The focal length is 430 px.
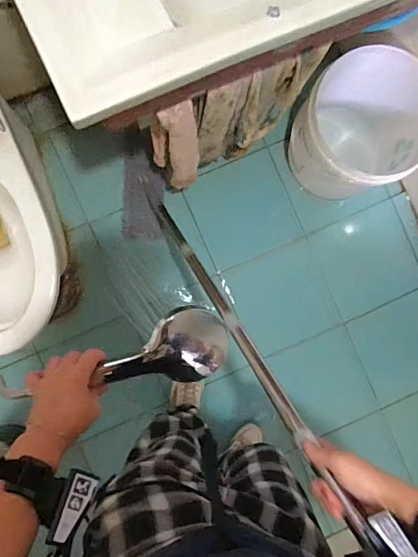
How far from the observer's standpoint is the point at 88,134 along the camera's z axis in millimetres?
1267

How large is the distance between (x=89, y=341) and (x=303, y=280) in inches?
26.89

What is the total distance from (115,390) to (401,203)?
104.9 cm

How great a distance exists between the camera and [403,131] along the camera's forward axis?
119.0 cm

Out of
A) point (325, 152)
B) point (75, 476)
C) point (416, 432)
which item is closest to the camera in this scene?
point (75, 476)

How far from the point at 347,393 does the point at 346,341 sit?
0.156 metres

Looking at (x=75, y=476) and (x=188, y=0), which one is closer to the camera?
(x=75, y=476)

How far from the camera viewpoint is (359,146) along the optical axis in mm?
1317

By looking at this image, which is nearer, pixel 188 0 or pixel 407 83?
pixel 188 0

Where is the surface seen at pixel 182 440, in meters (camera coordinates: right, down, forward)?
(-0.050, 0.305, 0.796)

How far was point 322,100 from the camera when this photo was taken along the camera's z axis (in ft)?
4.180

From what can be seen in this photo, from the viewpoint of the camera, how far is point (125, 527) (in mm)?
509

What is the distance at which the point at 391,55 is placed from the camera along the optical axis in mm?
1087

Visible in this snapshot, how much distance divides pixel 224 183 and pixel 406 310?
70.8cm

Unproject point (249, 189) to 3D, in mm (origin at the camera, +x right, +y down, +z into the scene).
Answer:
(124, -270, 1317)

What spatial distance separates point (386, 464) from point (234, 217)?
90.7 centimetres

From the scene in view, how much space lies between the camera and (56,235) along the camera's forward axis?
122.2 centimetres

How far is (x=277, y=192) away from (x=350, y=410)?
0.696 meters

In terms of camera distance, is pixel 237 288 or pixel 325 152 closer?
pixel 325 152

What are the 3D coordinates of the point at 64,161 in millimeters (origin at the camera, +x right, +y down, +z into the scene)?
(-433, -350, 1290)

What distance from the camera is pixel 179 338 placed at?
1.968ft

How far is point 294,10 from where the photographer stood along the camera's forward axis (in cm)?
55.3

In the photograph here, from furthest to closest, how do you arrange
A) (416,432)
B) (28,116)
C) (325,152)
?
(416,432), (28,116), (325,152)
